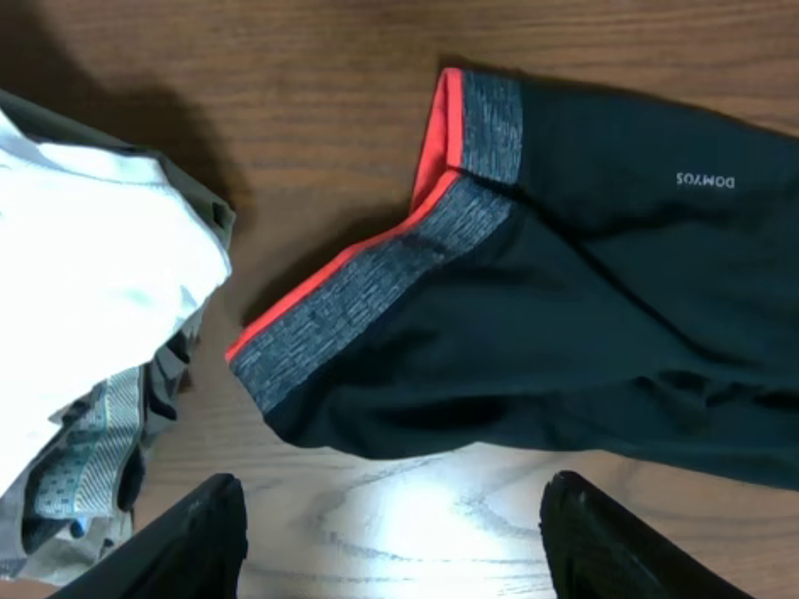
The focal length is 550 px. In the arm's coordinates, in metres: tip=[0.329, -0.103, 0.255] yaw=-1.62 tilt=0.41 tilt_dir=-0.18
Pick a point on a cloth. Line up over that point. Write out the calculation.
Cloth: at (642, 294)
Where the gripper would land: (371, 344)
Error right in the image ≈ 0.167 m
Error up in the image ≈ 0.030 m
Image right, in the arm's axes = (cos(yaw), sin(yaw)) = (cos(-1.62), sin(-1.62)) = (-0.049, -0.999)
Image up, in the arm's axes = (-sin(yaw), cos(yaw)) = (0.999, -0.049)
Move = error right × image right + error up × image up = 0.167 × (-0.049, -0.999) + 0.030 × (0.999, -0.049) = (0.022, -0.168) m
Goal = tip + move = (0.329, -0.103) + (0.022, -0.168) = (0.351, -0.271) m
Length of the move = √(0.022² + (-0.168)²) = 0.169 m
Lined up to begin with (within 0.02 m)? 0.169 ≥ 0.02, so no
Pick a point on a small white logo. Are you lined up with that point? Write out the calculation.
Small white logo: at (687, 179)
Where the gripper would land: (371, 344)
Error right in the image ≈ 0.206 m
Error up in the image ≈ 0.105 m
Image right, in the arm's axes = (cos(yaw), sin(yaw)) = (cos(-1.62), sin(-1.62)) = (-0.049, -0.999)
Image up, in the arm's axes = (-sin(yaw), cos(yaw)) = (0.999, -0.049)
Move = error right × image right + error up × image up = 0.206 × (-0.049, -0.999) + 0.105 × (0.999, -0.049) = (0.095, -0.211) m
Goal = tip + move = (0.329, -0.103) + (0.095, -0.211) = (0.424, -0.314) m
Length of the move = √(0.095² + (-0.211)²) = 0.231 m
Lined up (within 0.02 m)? 0.231 ≥ 0.02, so no
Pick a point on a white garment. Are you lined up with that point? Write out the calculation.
White garment: at (39, 260)
Where the gripper would land: (371, 344)
Error right in the image ≈ -0.149 m
Error up in the image ≈ 0.045 m
Image right, in the arm's axes = (cos(yaw), sin(yaw)) = (cos(-1.62), sin(-1.62)) = (-0.049, -0.999)
Image up, in the arm's axes = (-sin(yaw), cos(yaw)) = (0.999, -0.049)
Move = error right × image right + error up × image up = -0.149 × (-0.049, -0.999) + 0.045 × (0.999, -0.049) = (0.052, 0.147) m
Goal = tip + move = (0.329, -0.103) + (0.052, 0.147) = (0.381, 0.044) m
Length of the move = √(0.052² + 0.147²) = 0.156 m
Lined up (within 0.02 m)? 0.156 ≥ 0.02, so no
